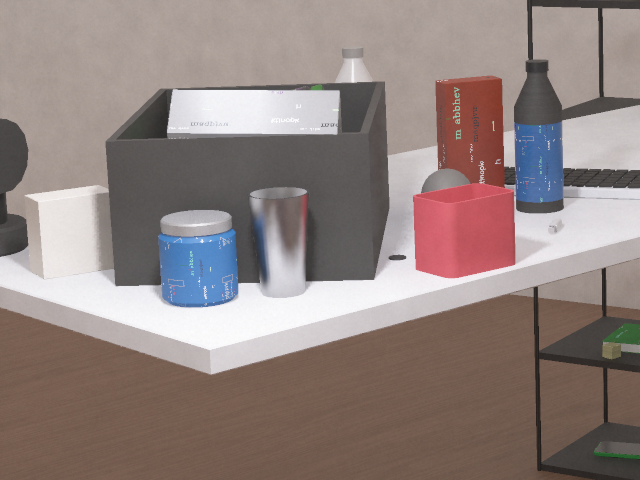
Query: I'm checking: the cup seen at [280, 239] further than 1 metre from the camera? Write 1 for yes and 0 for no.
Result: 1
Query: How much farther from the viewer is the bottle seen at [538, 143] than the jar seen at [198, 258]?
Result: 0.39 metres
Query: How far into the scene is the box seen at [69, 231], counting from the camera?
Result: 2.36 metres
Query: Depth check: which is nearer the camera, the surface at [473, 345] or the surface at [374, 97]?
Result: the surface at [374, 97]
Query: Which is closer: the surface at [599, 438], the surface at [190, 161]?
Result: the surface at [190, 161]
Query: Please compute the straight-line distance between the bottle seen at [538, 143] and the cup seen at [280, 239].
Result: 0.51 metres
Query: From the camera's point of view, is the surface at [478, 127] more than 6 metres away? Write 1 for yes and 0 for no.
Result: 0
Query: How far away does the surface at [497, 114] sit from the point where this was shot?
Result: 2.62 metres
